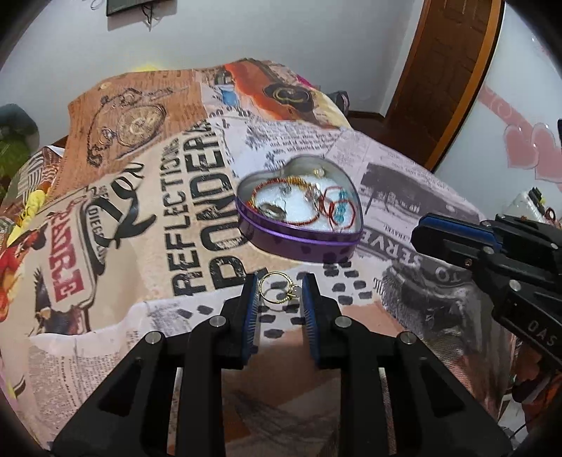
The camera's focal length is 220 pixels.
(1) Identify whichever of the bedspread at <141, 211> and the wooden door at <439, 88> lies farther from the camera.
Solution: the wooden door
(2) In three-dimensional space, how far apart are the point at <338, 249> and the point at <398, 69>?
Solution: roughly 2198 mm
(3) How far off is the point at <161, 95> from whoever took this picture?
Solution: roughly 402 mm
(4) What depth would a depth sensor at the camera report for the purple heart-shaped tin at <302, 242>?
Solution: roughly 145 mm
